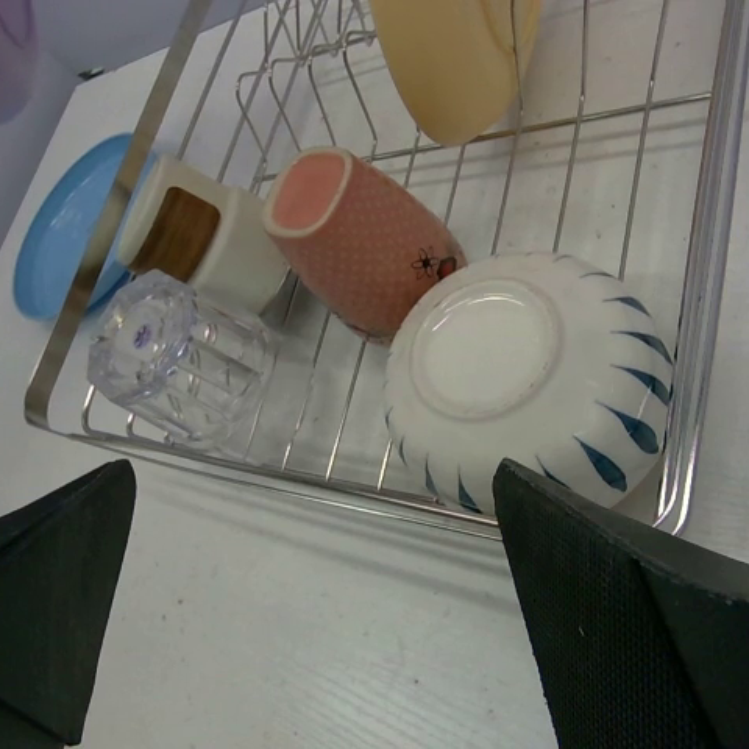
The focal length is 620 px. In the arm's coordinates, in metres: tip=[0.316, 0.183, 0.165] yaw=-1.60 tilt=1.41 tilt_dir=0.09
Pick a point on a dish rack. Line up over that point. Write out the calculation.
Dish rack: at (609, 167)
Going straight down, the gripper lands at: (521, 564)
Error right in the picture ≈ 0.075 m
Error up in the picture ≈ 0.183 m
Picture right, in the arm's axes = (cos(yaw), sin(yaw)) = (cos(-1.60), sin(-1.60)) = (-0.029, -1.000)
Picture up, in the arm's axes = (-sin(yaw), cos(yaw)) = (1.000, -0.029)
Move = error right · picture right + error up · picture up = 0.075 · (-0.029, -1.000) + 0.183 · (1.000, -0.029) = (0.181, -0.080) m
Target = tip + move = (0.316, 0.183) + (0.181, -0.080) = (0.497, 0.103) m
Distance to move = √(0.181² + (-0.080)²) = 0.198 m
Lined up already (within 0.02 m)? 0.198 ≥ 0.02, so no
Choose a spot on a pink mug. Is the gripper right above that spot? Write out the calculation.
Pink mug: at (367, 248)
Going straight down, the gripper lands at: (521, 564)
Error right in the picture ≈ -0.012 m
Error up in the picture ≈ 0.110 m
Picture right, in the arm's axes = (cos(yaw), sin(yaw)) = (cos(-1.60), sin(-1.60)) = (-0.029, -1.000)
Picture up, in the arm's axes = (-sin(yaw), cos(yaw)) = (1.000, -0.029)
Move = error right · picture right + error up · picture up = -0.012 · (-0.029, -1.000) + 0.110 · (1.000, -0.029) = (0.110, 0.009) m
Target = tip + move = (0.316, 0.183) + (0.110, 0.009) = (0.426, 0.192) m
Distance to move = √(0.110² + 0.009²) = 0.110 m
Lined up (within 0.02 m)? 0.110 ≥ 0.02, so no
